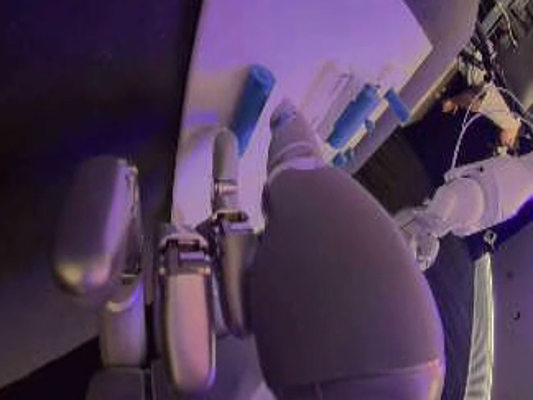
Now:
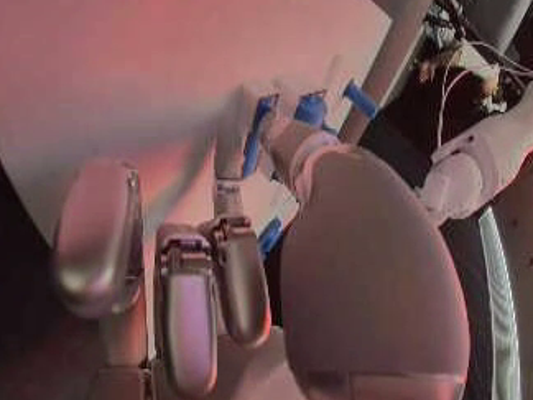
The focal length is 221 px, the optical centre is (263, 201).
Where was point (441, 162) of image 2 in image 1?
[452, 181]
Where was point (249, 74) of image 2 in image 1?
[335, 51]
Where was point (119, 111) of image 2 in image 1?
[267, 36]
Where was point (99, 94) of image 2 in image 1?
[263, 18]
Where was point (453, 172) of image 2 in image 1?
[461, 192]
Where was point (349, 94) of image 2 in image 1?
[388, 97]
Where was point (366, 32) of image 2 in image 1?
[409, 48]
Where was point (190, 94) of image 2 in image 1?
[303, 48]
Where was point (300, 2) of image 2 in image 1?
[377, 13]
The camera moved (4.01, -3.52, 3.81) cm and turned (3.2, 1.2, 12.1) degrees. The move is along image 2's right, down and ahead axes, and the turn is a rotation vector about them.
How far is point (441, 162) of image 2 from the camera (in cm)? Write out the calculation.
Same point in image 1: (452, 181)
Lens distortion: too large to triangulate
Depth by eye ≈ 30.4 cm
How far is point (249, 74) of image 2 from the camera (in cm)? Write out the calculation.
Same point in image 1: (335, 51)
Lens distortion: too large to triangulate
Depth by eye ≈ 11.6 cm
